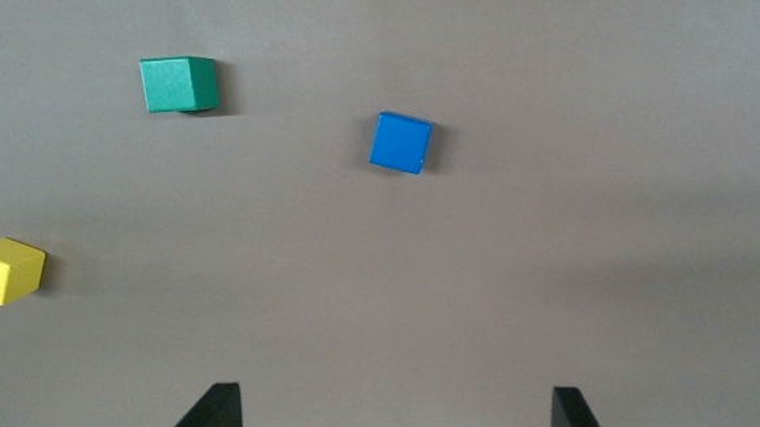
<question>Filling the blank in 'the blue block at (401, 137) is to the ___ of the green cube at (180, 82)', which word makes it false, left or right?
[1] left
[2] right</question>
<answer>[1] left</answer>
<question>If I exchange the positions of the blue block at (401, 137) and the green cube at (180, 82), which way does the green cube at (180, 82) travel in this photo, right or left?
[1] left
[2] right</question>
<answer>[2] right</answer>
